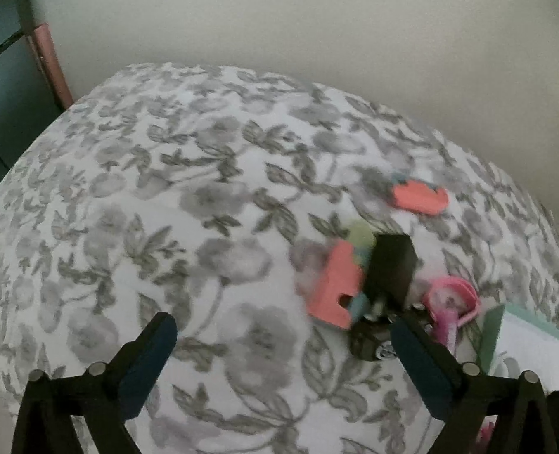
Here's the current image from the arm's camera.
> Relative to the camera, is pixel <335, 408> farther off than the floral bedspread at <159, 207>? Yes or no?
No.
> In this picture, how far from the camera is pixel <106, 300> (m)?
0.20
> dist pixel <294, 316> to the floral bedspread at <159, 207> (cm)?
18
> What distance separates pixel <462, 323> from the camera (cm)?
17
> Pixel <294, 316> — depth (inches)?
8
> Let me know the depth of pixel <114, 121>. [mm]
359
